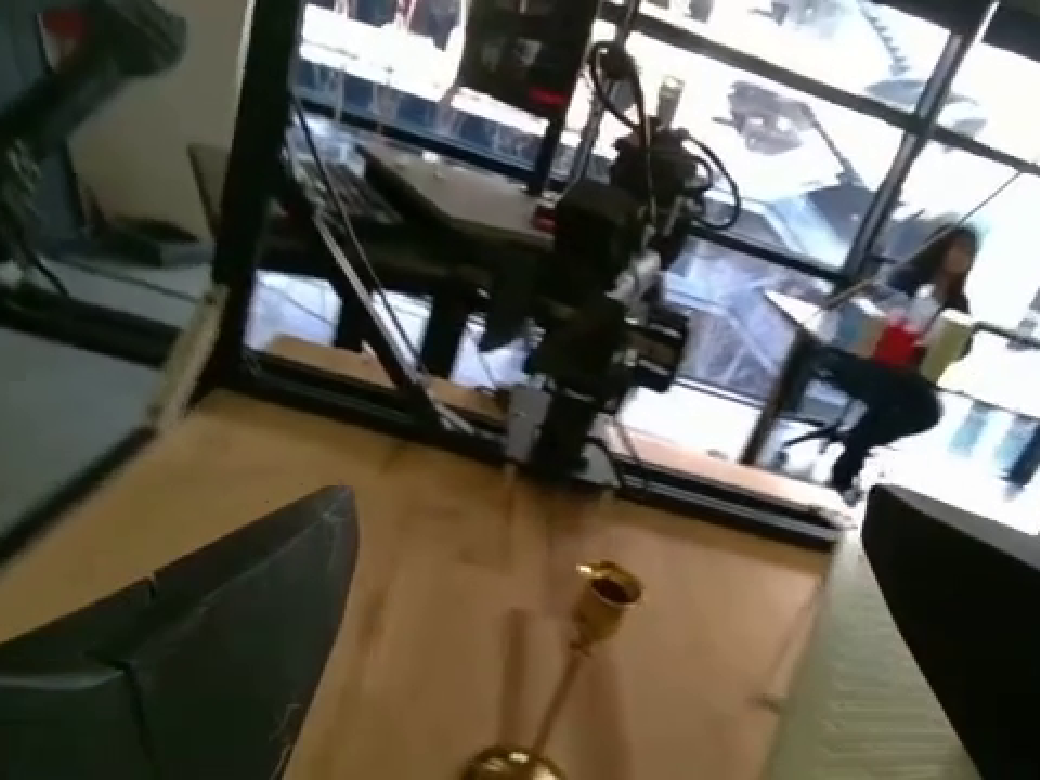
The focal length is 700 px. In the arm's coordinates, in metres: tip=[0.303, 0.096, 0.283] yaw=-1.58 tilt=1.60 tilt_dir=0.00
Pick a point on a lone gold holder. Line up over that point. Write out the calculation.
Lone gold holder: pixel (590, 612)
Spot straight below the gripper: below the image
Gap right in the image ≈ 0.045 m
Gap up in the image ≈ 0.185 m
Image right, in the arm's axes = (cos(yaw), sin(yaw)) = (cos(-1.58), sin(-1.58)) = (-0.009, -1.000)
Image up, in the arm's axes = (-sin(yaw), cos(yaw)) = (1.000, -0.009)
Move = gap right × image right + gap up × image up = 0.045 × (-0.009, -1.000) + 0.185 × (1.000, -0.009) = (0.185, -0.047) m
Target = tip + move = (0.303, 0.096) + (0.185, -0.047) = (0.488, 0.049) m
Distance to move = √(0.185² + (-0.047)²) = 0.191 m
Already lined up (within 0.02 m)? 0.191 ≥ 0.02, so no
